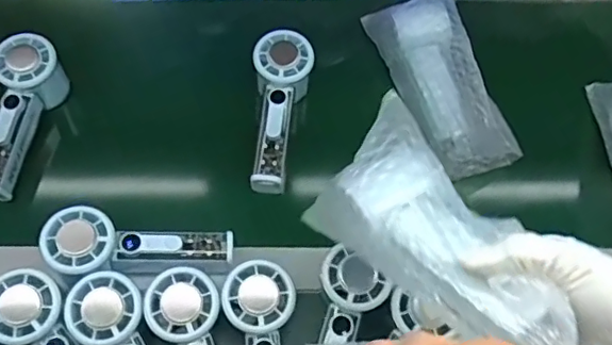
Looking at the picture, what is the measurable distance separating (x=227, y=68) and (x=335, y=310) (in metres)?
0.320

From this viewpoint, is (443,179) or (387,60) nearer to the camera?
(443,179)

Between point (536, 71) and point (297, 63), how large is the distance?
0.347 m

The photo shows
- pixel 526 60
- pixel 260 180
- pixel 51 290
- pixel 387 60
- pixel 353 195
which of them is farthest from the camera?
pixel 526 60

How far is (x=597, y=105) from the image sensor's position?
63.3cm

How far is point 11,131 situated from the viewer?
1.766 ft

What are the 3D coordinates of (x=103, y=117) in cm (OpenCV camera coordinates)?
(-22.7, -6.2, 66.4)

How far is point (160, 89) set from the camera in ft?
2.199

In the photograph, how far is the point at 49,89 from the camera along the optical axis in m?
0.588

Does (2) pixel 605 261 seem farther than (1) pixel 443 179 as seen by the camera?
No

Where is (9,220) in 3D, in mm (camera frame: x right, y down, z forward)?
(-355, 58, 704)

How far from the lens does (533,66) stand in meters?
0.751

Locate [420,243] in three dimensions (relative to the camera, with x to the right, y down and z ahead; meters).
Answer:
(0.061, 0.038, 0.319)

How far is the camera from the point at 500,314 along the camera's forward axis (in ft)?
0.927

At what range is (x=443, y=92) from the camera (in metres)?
0.571

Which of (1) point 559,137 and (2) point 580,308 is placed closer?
(2) point 580,308

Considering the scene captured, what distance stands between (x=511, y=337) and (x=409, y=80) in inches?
14.41

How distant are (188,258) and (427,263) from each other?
9.82 inches

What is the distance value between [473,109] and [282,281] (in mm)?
259

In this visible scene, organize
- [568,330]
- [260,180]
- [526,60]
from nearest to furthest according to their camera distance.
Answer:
[568,330] < [260,180] < [526,60]

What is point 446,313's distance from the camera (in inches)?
12.17

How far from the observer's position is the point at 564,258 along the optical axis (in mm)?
296

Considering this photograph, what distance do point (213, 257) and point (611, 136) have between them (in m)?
0.420
